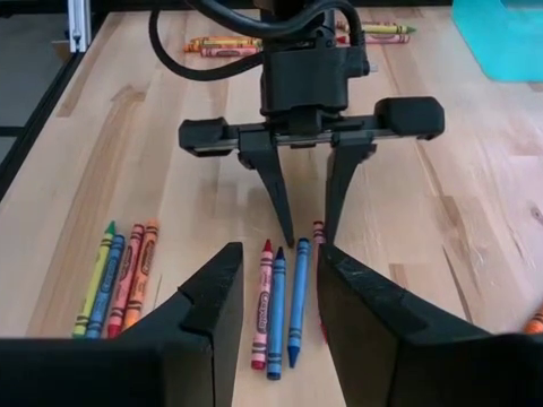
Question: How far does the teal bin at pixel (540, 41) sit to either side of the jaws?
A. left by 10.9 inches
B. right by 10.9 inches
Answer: B

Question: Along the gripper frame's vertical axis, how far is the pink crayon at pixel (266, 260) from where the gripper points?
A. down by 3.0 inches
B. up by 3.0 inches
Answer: A

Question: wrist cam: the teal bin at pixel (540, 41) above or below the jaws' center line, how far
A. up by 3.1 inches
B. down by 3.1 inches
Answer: A

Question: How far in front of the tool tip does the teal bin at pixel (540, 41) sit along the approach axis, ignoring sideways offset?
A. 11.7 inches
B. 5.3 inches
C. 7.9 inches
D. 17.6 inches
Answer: A

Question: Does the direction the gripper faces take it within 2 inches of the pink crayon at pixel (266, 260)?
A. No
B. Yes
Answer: A

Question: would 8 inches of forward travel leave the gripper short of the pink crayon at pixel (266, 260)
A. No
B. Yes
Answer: A

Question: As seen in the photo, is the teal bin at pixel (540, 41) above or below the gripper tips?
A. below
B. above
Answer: B

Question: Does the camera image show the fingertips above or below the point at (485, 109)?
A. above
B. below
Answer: B

